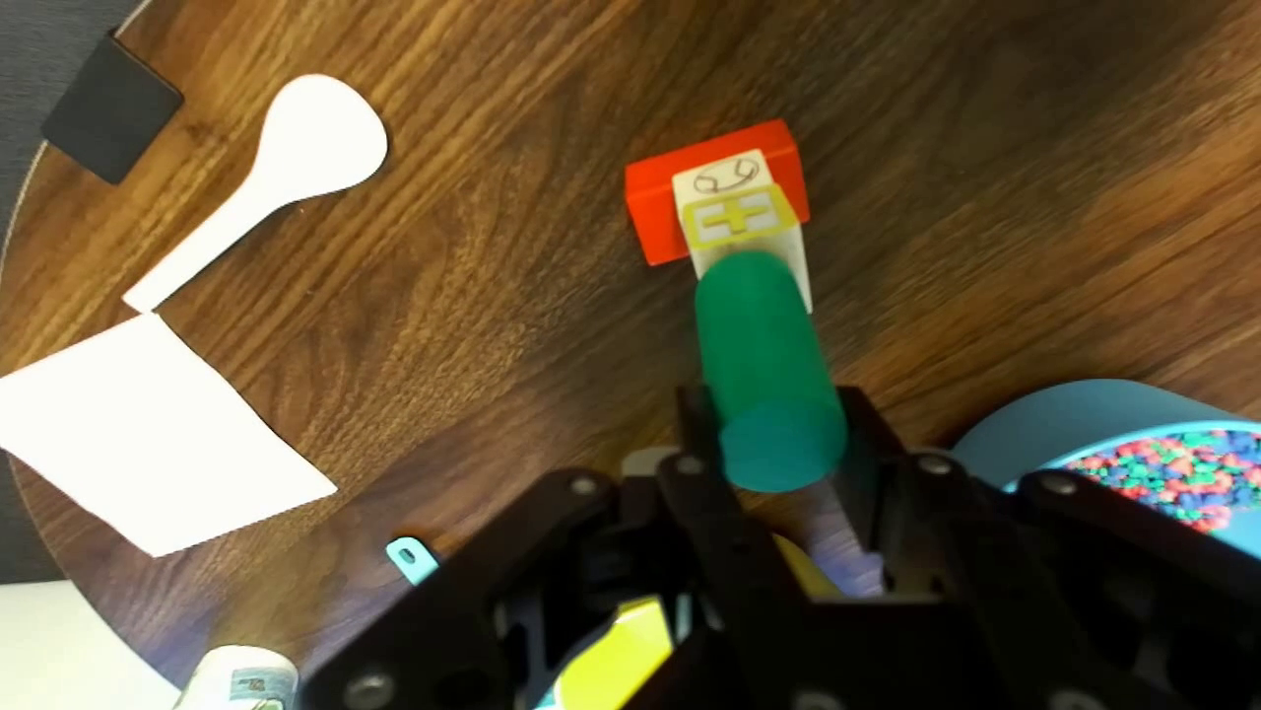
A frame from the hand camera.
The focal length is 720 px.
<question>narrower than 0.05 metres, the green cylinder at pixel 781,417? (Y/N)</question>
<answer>Y</answer>
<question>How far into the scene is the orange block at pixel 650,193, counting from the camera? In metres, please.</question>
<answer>0.247 metres</answer>
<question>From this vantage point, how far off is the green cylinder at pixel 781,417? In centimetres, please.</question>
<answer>15.3 centimetres</answer>
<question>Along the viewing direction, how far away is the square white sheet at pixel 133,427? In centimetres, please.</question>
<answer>34.2 centimetres</answer>
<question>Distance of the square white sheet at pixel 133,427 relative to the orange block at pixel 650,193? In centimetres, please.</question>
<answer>27.6 centimetres</answer>
